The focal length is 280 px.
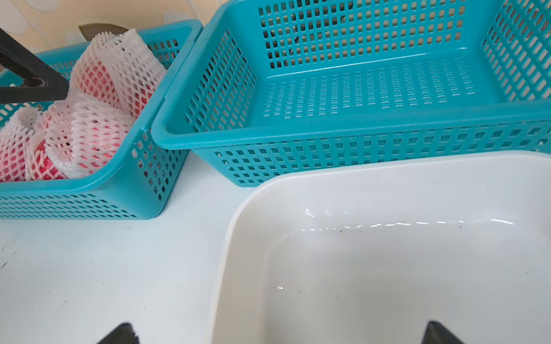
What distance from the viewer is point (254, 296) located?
224 millimetres

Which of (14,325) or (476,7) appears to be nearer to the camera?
(14,325)

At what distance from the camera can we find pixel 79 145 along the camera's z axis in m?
0.272

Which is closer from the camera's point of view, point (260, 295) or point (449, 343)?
point (449, 343)

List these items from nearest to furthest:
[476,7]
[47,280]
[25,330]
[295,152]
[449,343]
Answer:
[449,343]
[295,152]
[25,330]
[47,280]
[476,7]

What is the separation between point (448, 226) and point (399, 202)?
4.6cm

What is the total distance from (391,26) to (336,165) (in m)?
0.229

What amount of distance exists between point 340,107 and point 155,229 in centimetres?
25.7

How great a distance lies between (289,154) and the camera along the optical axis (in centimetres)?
23.6

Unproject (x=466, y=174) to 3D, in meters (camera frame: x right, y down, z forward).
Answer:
(0.137, 0.002, 0.205)

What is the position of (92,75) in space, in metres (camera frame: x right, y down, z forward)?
(-0.216, -0.107, 0.338)

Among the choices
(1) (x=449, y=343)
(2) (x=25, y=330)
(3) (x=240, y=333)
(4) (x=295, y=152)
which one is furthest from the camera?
(2) (x=25, y=330)

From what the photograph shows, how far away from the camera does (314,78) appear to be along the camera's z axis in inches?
16.16

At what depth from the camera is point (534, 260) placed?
0.672 ft

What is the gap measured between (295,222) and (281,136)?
8.7 centimetres

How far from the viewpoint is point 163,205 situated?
32.3 cm

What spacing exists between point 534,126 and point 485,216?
0.074 meters

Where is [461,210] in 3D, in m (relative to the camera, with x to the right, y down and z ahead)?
(0.149, 0.029, 0.228)

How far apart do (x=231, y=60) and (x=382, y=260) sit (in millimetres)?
281

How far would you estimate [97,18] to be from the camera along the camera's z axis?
1.433 ft

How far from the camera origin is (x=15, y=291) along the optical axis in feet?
1.015

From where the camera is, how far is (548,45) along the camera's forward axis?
0.246 metres

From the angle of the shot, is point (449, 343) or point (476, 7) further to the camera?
point (476, 7)
